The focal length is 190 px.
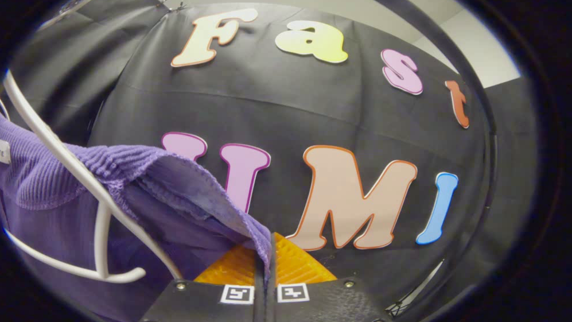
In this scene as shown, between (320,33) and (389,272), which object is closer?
(389,272)

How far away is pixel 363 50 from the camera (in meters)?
0.500

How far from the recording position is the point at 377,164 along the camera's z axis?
426 mm

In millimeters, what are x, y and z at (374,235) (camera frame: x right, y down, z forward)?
(251, 232, 429)

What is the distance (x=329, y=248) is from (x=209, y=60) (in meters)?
0.696

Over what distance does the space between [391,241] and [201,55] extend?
0.884 metres

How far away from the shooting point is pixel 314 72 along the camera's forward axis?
0.455 m

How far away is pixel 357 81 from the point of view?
0.461 meters

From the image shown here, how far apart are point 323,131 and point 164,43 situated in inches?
28.20

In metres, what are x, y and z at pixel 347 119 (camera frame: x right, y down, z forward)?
(0.157, -0.118, 0.433)

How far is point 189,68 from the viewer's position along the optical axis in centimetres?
43.9

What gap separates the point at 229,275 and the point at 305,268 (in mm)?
43

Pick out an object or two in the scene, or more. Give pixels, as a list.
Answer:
- small label (0, 149)
- hanger (102, 235)
- garment (166, 188)

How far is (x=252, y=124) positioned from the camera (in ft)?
1.370

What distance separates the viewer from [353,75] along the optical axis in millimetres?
464

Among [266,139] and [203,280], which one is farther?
[266,139]

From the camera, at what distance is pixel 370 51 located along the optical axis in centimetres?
50.3
